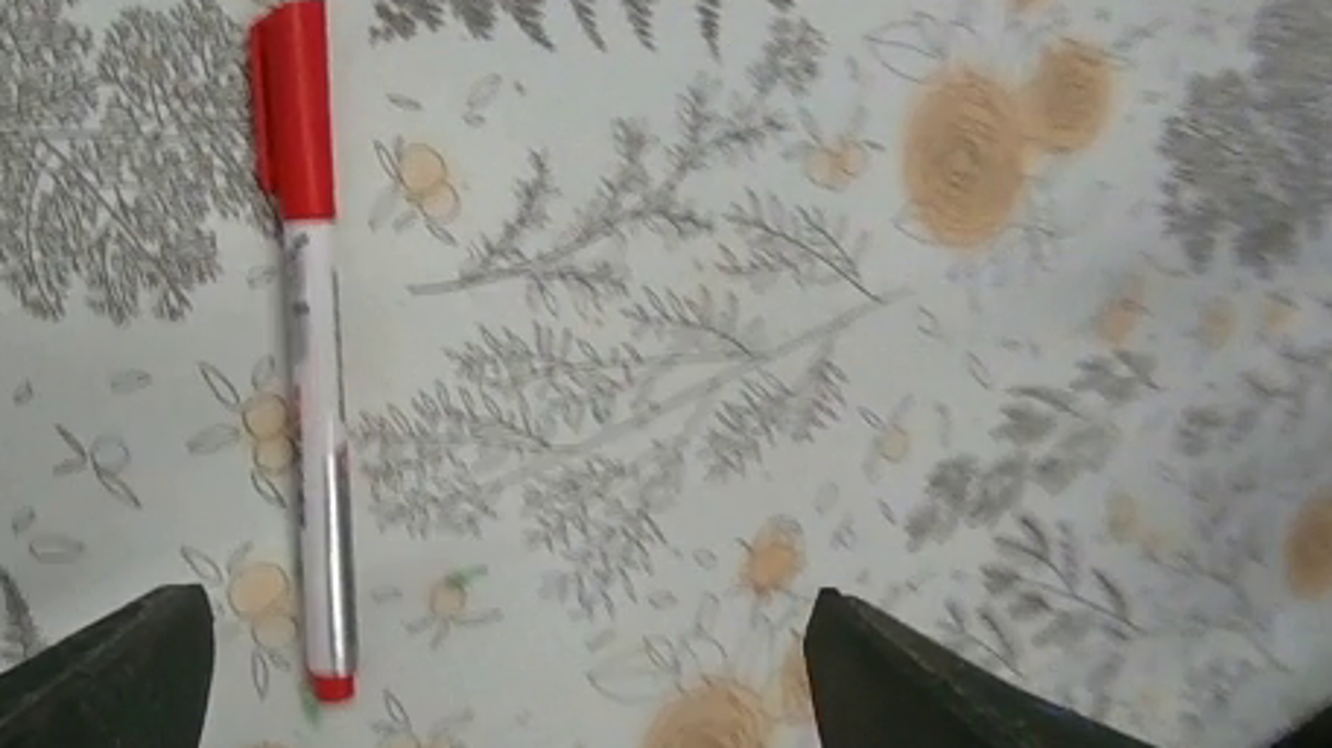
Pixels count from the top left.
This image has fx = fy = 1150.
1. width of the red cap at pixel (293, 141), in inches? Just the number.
0.6
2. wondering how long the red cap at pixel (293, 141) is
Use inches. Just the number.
1.5
